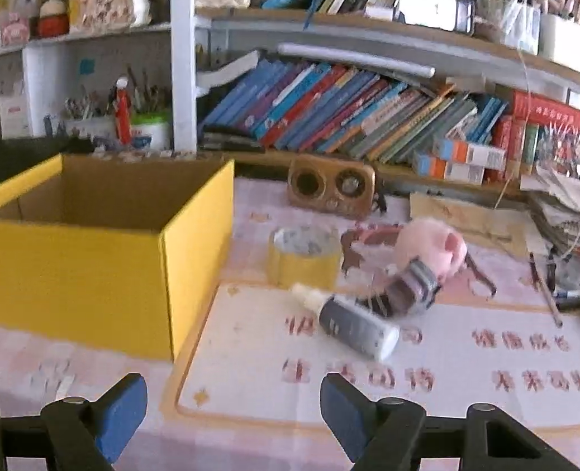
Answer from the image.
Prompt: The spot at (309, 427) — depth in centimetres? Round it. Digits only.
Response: 28

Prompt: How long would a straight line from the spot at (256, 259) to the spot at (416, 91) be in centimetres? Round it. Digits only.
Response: 53

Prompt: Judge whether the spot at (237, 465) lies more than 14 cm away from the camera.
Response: yep

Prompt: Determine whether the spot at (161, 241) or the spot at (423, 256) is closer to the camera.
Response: spot at (161, 241)

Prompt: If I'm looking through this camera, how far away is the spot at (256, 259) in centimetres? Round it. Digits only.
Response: 51

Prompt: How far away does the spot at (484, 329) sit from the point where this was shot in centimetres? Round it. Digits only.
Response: 41

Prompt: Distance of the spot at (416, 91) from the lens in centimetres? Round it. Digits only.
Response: 80

